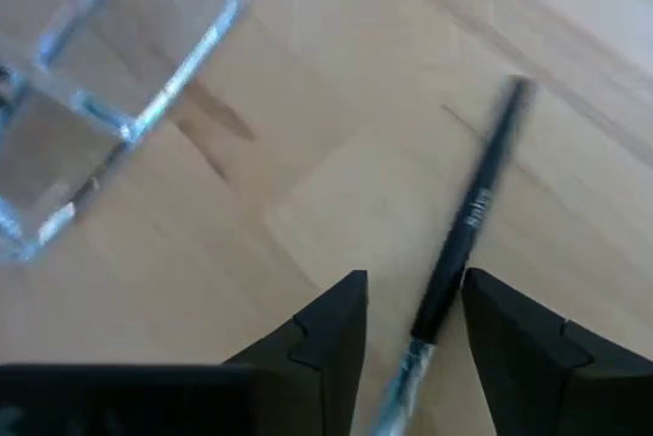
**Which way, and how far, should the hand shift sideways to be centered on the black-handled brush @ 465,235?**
Right 1.4cm.

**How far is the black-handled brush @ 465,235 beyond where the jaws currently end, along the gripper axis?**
1.0cm.

